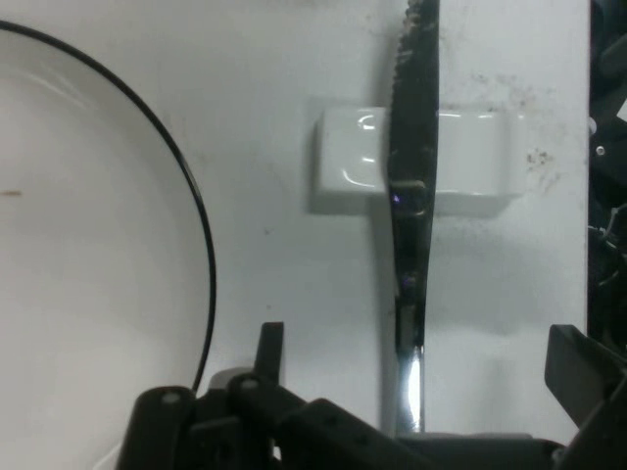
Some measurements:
Of point column 463, row 452 and the knife located at column 411, row 225, which lies nearer to the camera? Answer: Point column 463, row 452.
Find the real distance, not the image one, between point column 181, row 338 and the knife located at column 411, row 225. Answer: 9.0 cm.
Estimate the distance from the camera to point column 414, row 314. Answer: 20.5 cm.
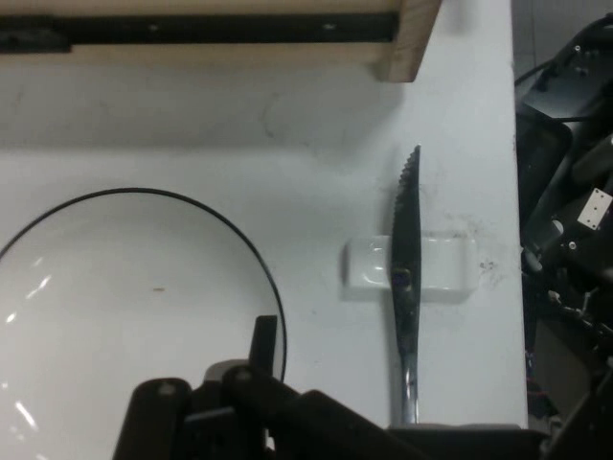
Find the real distance, not the image one, between point column 75, row 279 and the knife located at column 404, row 287. Answer: 18.7 cm.
Estimate the distance from the camera to point column 311, row 180. Answer: 34.4 cm.
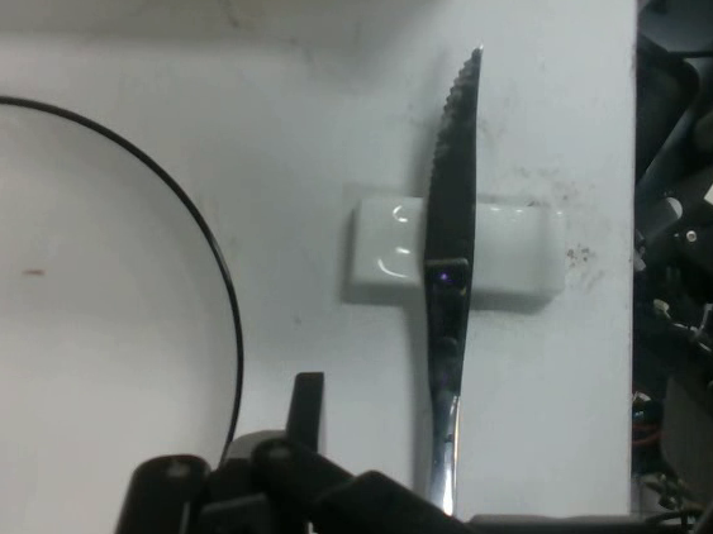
Find the real distance, not the image one, between point column 233, row 124 and the knife located at column 451, row 209. Answer: 8.6 cm.
Estimate the distance from the camera to the knife located at column 451, row 209. Answer: 24.7 cm.
